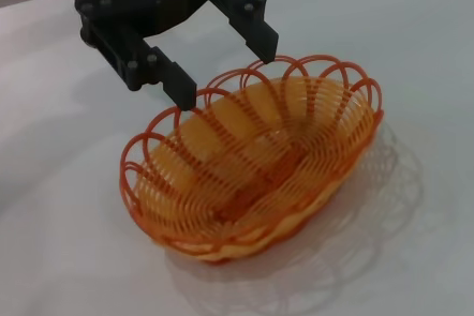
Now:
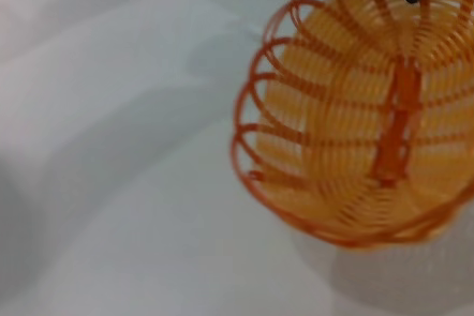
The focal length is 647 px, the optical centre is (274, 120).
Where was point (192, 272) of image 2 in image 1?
[192, 302]
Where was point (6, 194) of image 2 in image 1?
[13, 224]
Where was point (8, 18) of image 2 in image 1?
[13, 52]
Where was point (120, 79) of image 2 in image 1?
[123, 114]
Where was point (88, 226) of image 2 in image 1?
[92, 256]
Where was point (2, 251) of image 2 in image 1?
[9, 279]
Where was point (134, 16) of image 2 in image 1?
hidden
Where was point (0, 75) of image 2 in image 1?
[6, 108]
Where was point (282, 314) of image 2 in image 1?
out of view
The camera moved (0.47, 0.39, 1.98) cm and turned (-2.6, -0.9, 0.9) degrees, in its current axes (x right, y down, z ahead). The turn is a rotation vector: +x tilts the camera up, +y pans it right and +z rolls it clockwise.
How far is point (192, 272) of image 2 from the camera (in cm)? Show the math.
Match in image 1: (192, 302)
Lens distortion: small
Corrected for the turn = (192, 302) rotated by (2.6, 0.9, -0.9) degrees = (206, 272)
Parallax in x = 206 − 192 = 14 px
Pixels from centre = 206 − 274 = -68 px
Depth = (focal length × move right − pixels from centre × move ahead) / parallax = (647 × 0.47 − (-68) × 1.98) / 14 = (304.09 − (-134.64)) / 14 = 438.73 / 14 = 31.3 cm
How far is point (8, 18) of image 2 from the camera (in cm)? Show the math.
Match in image 1: (13, 52)
Lens distortion: small
Corrected for the turn = (13, 52) rotated by (2.6, 0.9, -0.9) degrees = (22, 27)
Parallax in x = 22 − 8 = 14 px
Pixels from centre = 22 − 274 = -252 px
Depth = (focal length × move right − pixels from centre × move ahead) / parallax = (647 × 0.47 − (-252) × 1.98) / 14 = (304.09 − (-498.96)) / 14 = 803.05 / 14 = 57.4 cm
